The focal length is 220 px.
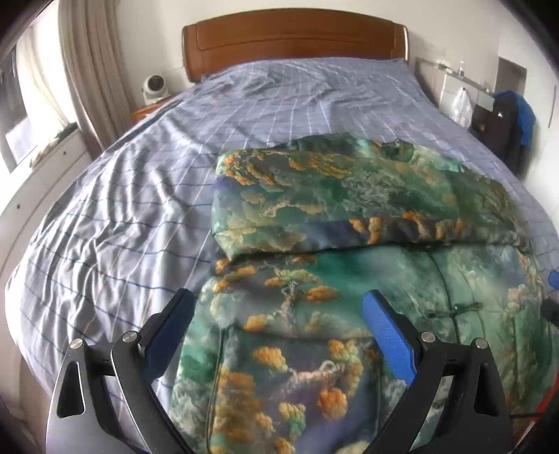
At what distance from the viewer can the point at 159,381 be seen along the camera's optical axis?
148mm

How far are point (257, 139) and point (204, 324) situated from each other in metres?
0.404

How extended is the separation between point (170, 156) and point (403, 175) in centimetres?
46.2

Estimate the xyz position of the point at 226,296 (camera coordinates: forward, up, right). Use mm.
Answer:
(187, -61, -47)

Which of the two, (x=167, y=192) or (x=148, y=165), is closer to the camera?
(x=167, y=192)

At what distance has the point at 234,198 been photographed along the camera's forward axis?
243 millimetres

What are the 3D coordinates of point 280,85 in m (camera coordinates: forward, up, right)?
(0.915, 0.735, 0.015)

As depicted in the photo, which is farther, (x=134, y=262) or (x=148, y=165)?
(x=148, y=165)

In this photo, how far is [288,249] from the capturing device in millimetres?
218

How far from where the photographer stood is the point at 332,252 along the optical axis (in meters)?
0.218

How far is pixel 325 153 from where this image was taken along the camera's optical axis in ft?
0.986

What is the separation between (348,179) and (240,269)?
17.1 cm

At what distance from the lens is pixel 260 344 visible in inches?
6.20

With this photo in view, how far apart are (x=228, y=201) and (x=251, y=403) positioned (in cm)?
20.6

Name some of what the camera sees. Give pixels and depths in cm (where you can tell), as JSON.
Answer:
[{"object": "bed", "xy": [140, 174], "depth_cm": 39.3}, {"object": "brown wooden headboard", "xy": [293, 38]}, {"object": "white fan", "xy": [154, 86], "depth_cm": 128.7}, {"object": "large green garment", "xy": [349, 196], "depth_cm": 24.0}, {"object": "white bag", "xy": [461, 105]}]

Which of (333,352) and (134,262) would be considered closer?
(333,352)

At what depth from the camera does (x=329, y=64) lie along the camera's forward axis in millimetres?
1098

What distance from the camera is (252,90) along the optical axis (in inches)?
32.60
